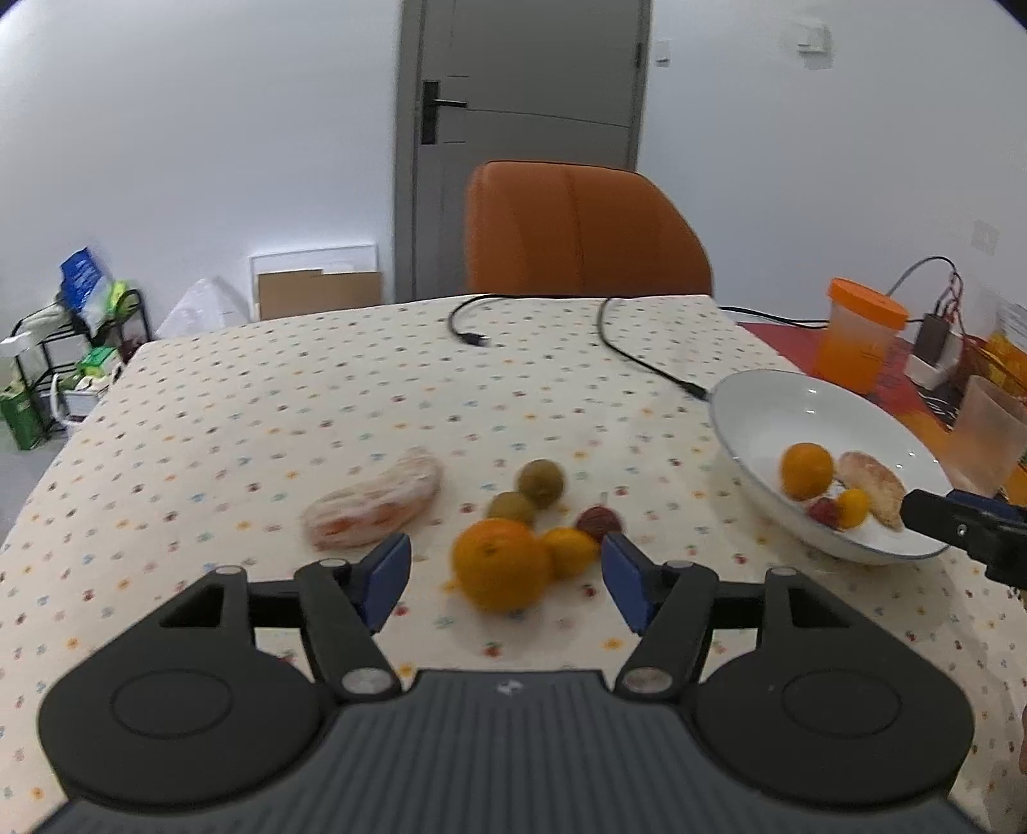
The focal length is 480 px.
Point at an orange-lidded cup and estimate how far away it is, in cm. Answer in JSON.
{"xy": [861, 331], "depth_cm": 39.6}
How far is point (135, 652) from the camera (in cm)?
5.1
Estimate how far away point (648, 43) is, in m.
1.291
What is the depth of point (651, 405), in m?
0.358
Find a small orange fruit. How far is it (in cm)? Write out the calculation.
Pixel: (572, 548)
Endpoints: (564, 527), (581, 572)
Apparent span = sqrt((581 - 564)**2 + (572 - 527)**2) = 48 px
True span ~ 2.3 cm
Depth = focal length * true span / apparent span = 480 * 2.3 / 48 = 23.0 cm
